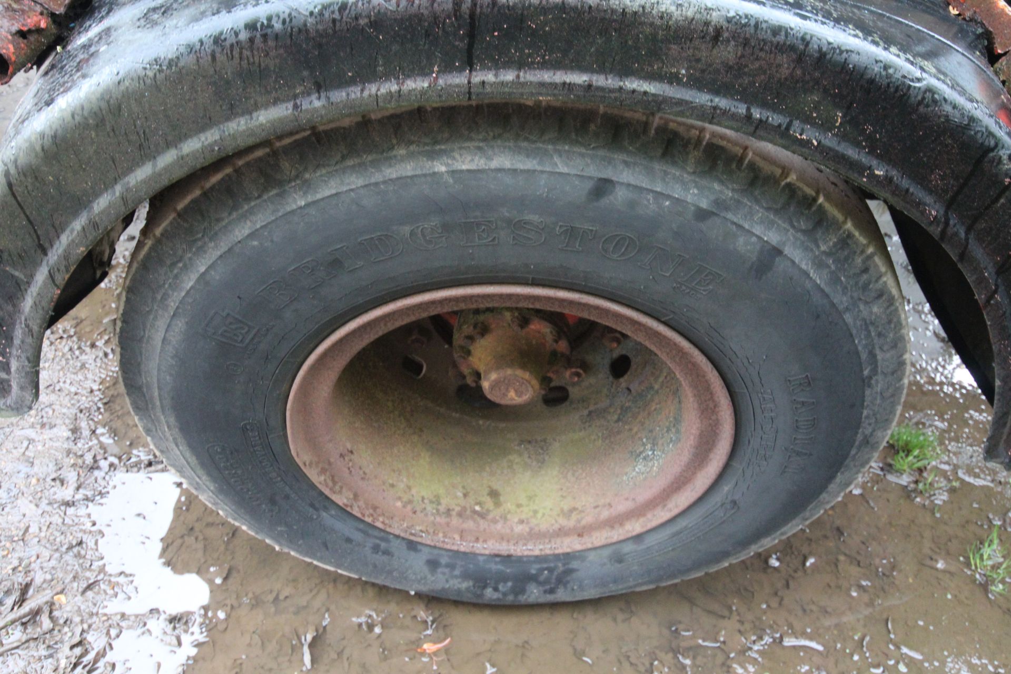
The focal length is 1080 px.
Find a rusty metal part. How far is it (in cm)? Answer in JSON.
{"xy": [507, 446], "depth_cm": 129.7}
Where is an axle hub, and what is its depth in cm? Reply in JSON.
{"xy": [512, 352], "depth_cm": 120.0}
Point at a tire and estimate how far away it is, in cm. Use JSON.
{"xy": [586, 190], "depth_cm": 90.7}
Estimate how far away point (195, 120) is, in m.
0.844
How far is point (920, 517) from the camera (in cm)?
144.2
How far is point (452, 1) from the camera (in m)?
0.801
